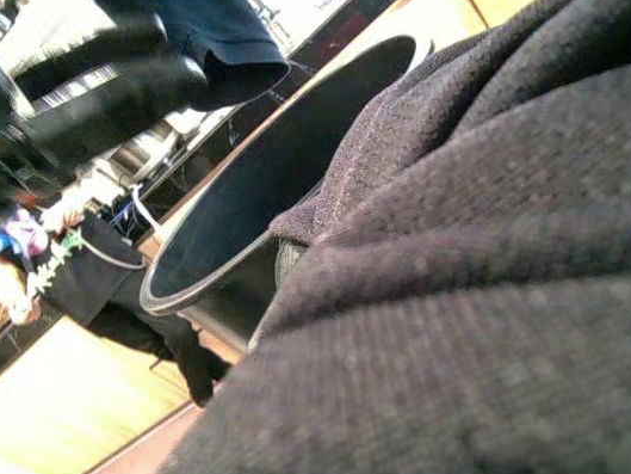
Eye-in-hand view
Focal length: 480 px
So how far is the spot at (x=482, y=264) from the spot at (x=453, y=100), in centimeters? Number only.
=> 2.7
Which one is more distant from the lens: the spot at (x=49, y=50) or the spot at (x=589, y=189)?
=> spot at (x=49, y=50)
Tell which is farther away: the spot at (x=242, y=439) or the spot at (x=180, y=278).
=> spot at (x=180, y=278)
What's the depth of the spot at (x=482, y=264) in this frame, in centimeters? Number only.
=> 6.2
depth from camera for the spot at (x=539, y=314)
(in centimeters) Number only.
=> 5.6
